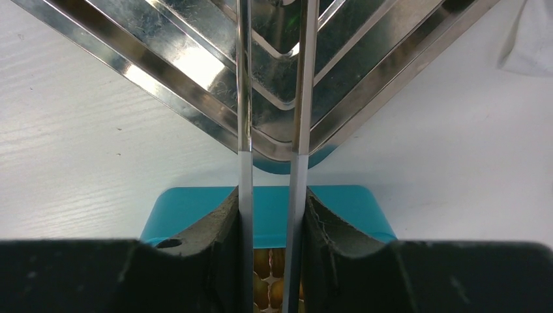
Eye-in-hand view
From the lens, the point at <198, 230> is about 85 millimetres away.
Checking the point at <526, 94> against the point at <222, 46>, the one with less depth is the point at <222, 46>.
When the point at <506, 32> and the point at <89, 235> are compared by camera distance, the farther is the point at <89, 235>.
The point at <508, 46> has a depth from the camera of 178 millimetres.
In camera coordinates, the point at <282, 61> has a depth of 176 millimetres.
